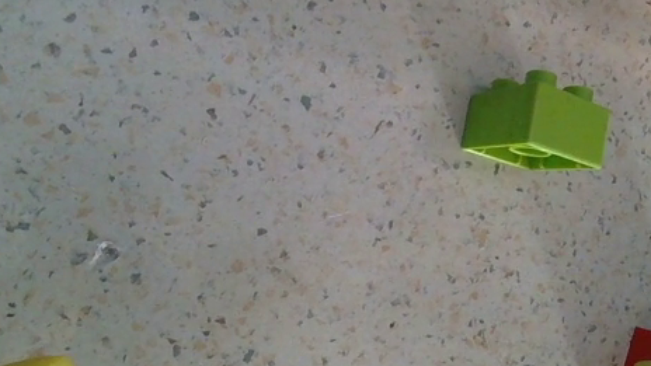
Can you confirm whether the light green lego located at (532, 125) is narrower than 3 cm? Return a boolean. false
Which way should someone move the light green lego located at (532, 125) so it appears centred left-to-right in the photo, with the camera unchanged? left
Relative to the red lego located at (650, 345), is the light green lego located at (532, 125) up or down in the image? up
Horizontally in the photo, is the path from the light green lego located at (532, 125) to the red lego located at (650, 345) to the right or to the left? right
